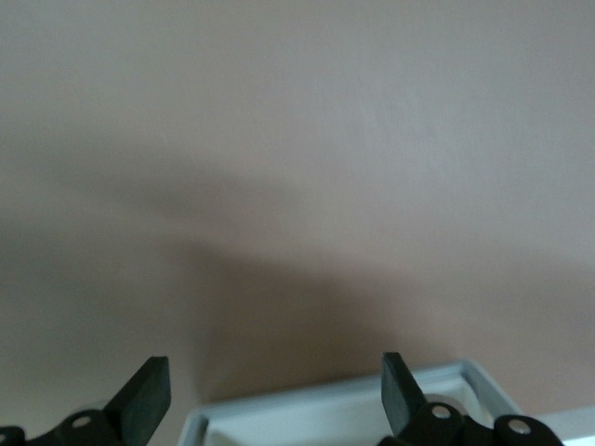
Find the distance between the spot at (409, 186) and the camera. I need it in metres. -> The depth is 0.318 metres.
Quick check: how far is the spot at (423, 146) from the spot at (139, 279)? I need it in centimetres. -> 27.9 centimetres
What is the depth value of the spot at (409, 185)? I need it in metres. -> Maybe 0.317 metres.
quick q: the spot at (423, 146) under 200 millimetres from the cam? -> Nope.
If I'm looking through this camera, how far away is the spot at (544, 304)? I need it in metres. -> Its depth is about 0.353 metres.
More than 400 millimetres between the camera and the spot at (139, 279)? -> Nope.
